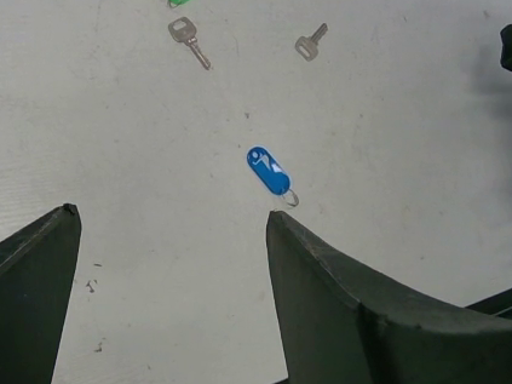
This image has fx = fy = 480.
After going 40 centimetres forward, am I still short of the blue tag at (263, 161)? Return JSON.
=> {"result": false}
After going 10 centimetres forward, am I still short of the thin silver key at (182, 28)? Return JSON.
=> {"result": true}
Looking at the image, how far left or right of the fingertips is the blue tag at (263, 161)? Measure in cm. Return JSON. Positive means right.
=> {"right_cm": 7.0}
